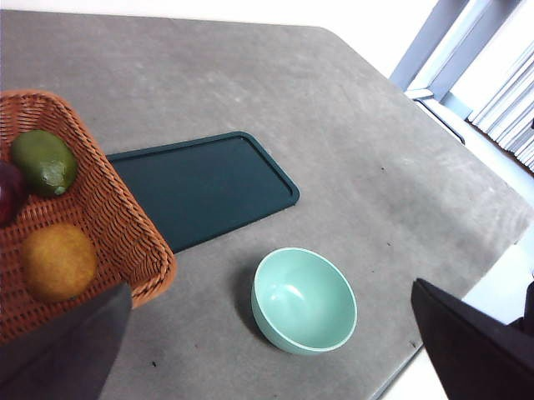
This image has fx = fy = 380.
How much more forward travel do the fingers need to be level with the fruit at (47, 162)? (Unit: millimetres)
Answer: ~265 millimetres.
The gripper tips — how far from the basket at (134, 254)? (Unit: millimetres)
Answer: ~290 millimetres.
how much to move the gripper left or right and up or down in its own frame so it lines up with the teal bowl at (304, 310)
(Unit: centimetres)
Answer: Right: 3.6 centimetres; down: 20.8 centimetres.
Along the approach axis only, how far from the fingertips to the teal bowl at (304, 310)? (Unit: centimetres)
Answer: ~26.9 centimetres.
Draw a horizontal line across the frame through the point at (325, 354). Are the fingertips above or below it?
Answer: Above.
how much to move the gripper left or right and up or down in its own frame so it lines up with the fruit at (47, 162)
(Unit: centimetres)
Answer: Left: 22.7 centimetres; down: 2.7 centimetres.
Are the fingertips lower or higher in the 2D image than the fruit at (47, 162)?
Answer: Lower.
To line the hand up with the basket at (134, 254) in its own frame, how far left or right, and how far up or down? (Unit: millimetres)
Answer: Left: 139 millimetres; down: 112 millimetres.
